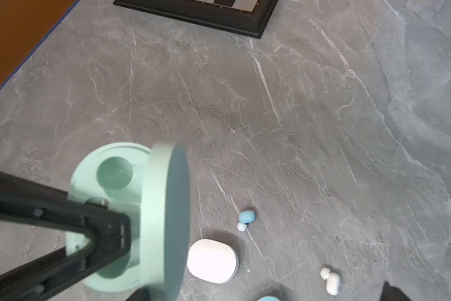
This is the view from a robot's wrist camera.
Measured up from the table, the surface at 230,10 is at 4cm.
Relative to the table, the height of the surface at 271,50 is 0cm.
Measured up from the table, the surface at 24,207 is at 27cm.
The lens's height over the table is 35cm.
